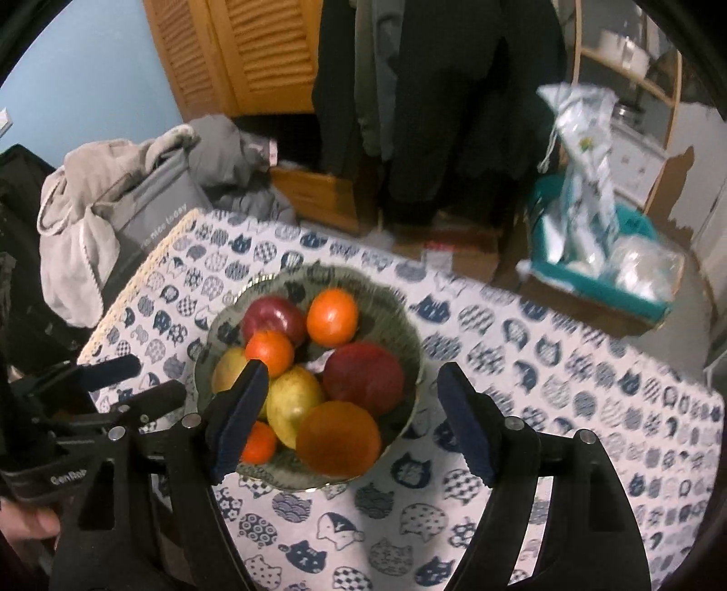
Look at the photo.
Q: Camera-to-bowl located at (409,350) range?
A: around 26 centimetres
Q: When you look at this photo, can you tell me which of the two, the large orange located at (339,439) or the cat-print tabletop located at (568,409), is positioned farther away from the camera that took it?
A: the cat-print tabletop
Q: Say how much deeper the spot at (266,162) sits than the spot at (324,299).
A: around 52 centimetres
Q: the spot at (441,501) further than 30 centimetres from cam
A: no
Q: Is it the spot at (400,183) or the spot at (308,354) that's farther from the camera?
A: the spot at (400,183)
